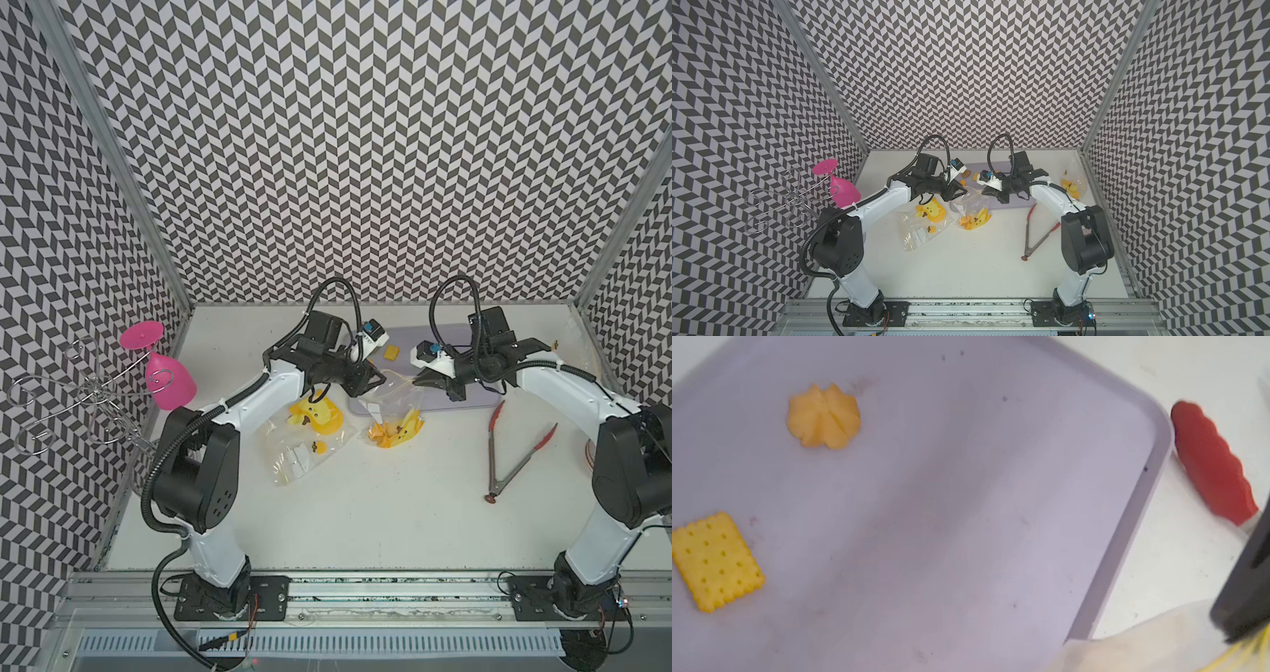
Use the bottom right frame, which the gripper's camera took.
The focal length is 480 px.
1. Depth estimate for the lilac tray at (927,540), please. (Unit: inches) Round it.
12 in.
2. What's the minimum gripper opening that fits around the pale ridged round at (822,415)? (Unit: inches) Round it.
2 in.
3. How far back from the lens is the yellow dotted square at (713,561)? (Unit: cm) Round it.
26 cm.
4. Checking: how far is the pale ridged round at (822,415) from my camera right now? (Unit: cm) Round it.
31 cm.
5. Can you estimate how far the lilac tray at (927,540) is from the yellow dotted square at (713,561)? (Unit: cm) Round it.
12 cm.
